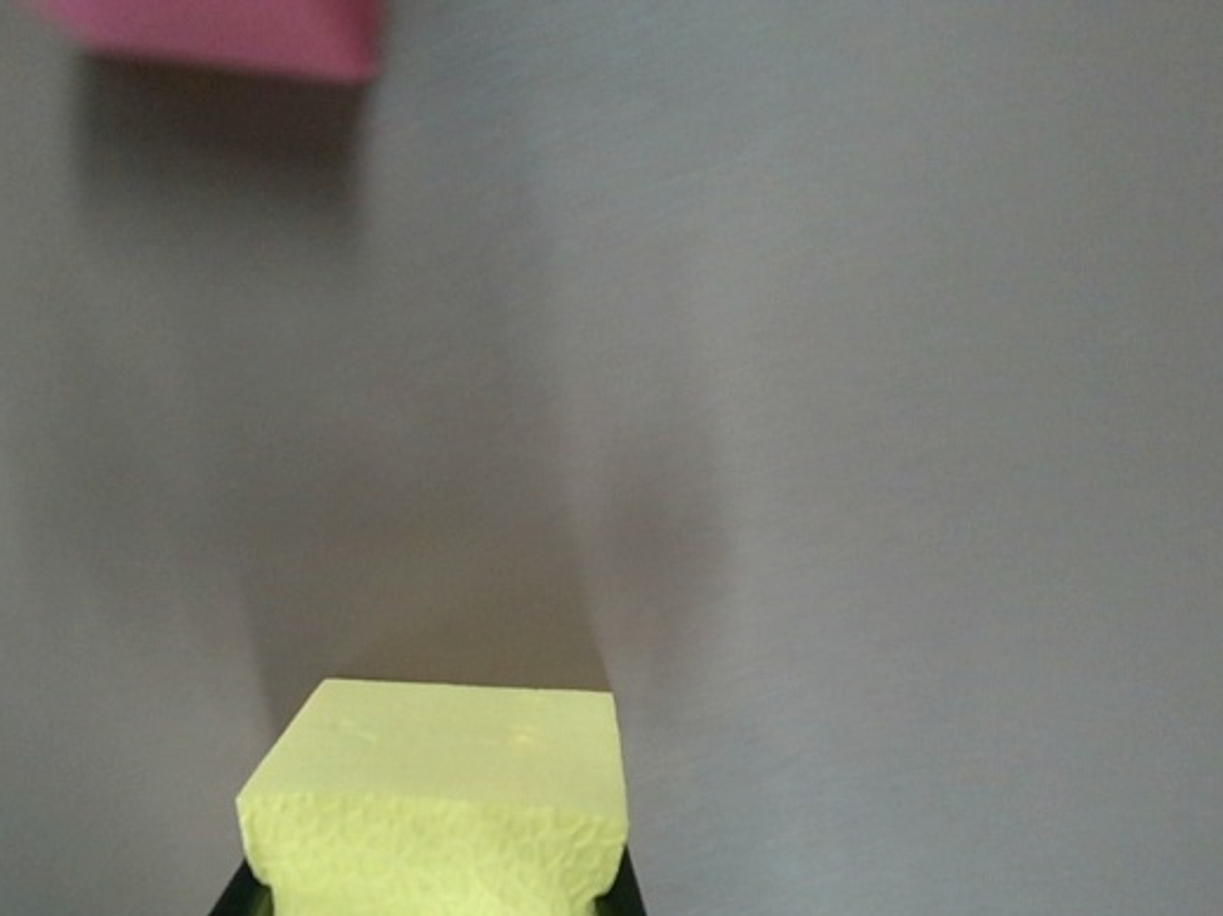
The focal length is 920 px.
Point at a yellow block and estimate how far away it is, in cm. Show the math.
Position in the image: (433, 827)
Edges: (275, 906), (591, 906)
Apparent size = 591 − 275 = 316 px
Real size ≈ 4.7 cm
Depth = focal length × real size / apparent size = 920 × 4.7 / 316 = 13.7 cm
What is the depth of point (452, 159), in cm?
17.8
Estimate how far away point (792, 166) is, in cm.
17.3
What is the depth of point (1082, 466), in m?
0.177
